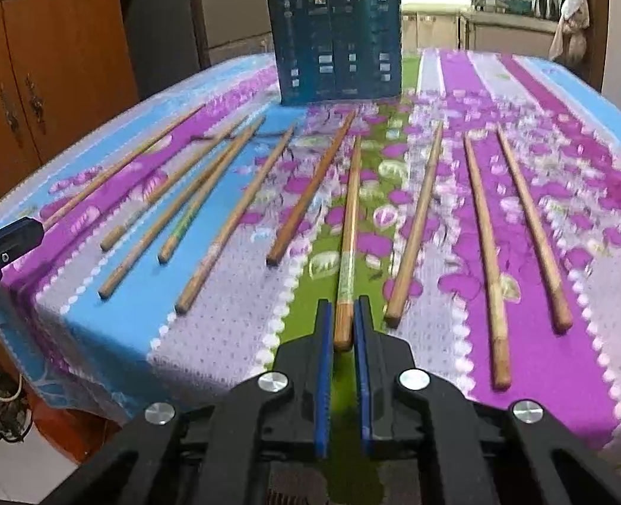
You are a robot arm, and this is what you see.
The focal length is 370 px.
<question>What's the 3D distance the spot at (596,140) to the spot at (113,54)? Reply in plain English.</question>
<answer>As the crow flies, the spot at (596,140) to the spot at (113,54) is 116.5 cm.</answer>
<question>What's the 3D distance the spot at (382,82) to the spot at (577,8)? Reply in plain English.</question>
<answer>As the crow flies, the spot at (382,82) to the spot at (577,8) is 140.5 cm.</answer>
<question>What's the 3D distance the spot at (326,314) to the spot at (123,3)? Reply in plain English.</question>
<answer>As the crow flies, the spot at (326,314) to the spot at (123,3) is 130.9 cm.</answer>
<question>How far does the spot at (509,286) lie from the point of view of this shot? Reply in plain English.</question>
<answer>The spot at (509,286) is at a depth of 15.6 cm.</answer>
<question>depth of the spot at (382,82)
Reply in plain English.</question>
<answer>The z-distance from the camera to the spot at (382,82) is 37.0 cm.</answer>
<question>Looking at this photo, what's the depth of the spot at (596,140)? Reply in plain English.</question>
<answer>The spot at (596,140) sits 26.8 cm from the camera.</answer>
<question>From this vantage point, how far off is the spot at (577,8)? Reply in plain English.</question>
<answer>The spot at (577,8) has a depth from the camera of 93.5 cm.</answer>
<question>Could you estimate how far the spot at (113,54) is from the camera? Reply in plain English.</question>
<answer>The spot at (113,54) has a depth from the camera of 85.8 cm.</answer>
